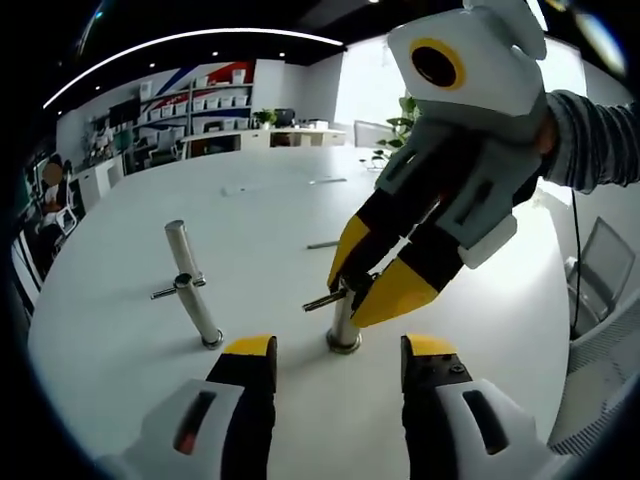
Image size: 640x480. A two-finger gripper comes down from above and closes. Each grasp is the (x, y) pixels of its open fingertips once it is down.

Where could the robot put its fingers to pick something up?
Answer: [[168, 321], [229, 303]]

